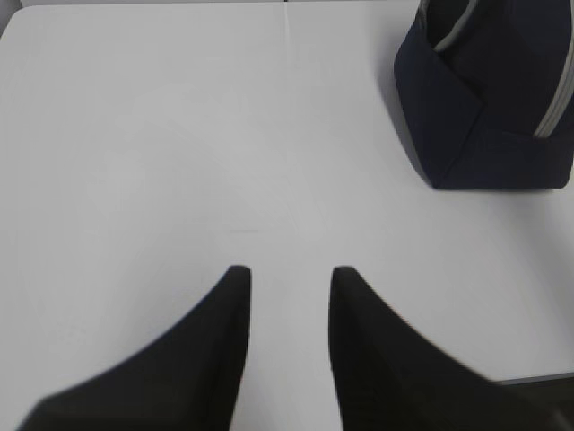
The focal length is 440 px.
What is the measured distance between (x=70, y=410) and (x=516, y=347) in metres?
0.397

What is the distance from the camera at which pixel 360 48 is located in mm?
643

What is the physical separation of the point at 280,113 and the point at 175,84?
14.6 cm

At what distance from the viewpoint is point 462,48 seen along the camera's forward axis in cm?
41.0

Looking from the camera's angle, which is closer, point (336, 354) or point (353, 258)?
point (336, 354)

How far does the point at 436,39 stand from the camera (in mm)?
471

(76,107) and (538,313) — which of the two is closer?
(538,313)

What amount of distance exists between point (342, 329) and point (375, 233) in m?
0.342

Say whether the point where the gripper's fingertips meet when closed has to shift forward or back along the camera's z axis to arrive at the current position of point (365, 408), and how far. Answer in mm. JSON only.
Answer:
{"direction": "back", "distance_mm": 39}

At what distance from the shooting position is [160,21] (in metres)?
0.668

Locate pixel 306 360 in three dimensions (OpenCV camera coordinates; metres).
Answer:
(0.016, 0.129, 0.359)

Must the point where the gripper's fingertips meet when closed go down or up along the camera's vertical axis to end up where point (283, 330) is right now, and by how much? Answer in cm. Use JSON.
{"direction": "down", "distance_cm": 7.8}

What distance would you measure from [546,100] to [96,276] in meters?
0.418

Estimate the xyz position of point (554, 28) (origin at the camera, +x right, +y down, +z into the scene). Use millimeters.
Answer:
(200, -129, 333)

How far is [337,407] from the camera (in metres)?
0.338

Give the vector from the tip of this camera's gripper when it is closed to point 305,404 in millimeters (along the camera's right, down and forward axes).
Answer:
(12, 123, 218)

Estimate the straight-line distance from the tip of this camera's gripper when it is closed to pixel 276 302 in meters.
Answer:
0.275

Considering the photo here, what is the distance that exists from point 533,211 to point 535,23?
20.5 cm

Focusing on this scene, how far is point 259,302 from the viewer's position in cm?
38.8

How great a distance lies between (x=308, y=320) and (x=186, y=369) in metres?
0.321

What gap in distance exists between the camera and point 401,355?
77mm

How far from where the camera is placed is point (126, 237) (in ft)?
1.396

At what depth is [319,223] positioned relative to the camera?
0.444 meters

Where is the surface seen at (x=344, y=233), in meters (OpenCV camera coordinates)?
(0.058, 0.033, 0.438)

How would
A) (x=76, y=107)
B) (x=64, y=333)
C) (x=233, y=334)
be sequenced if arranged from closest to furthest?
(x=233, y=334)
(x=64, y=333)
(x=76, y=107)

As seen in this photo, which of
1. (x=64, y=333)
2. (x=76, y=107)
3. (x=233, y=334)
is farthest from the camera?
(x=76, y=107)

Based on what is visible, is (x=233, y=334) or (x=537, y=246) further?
(x=537, y=246)
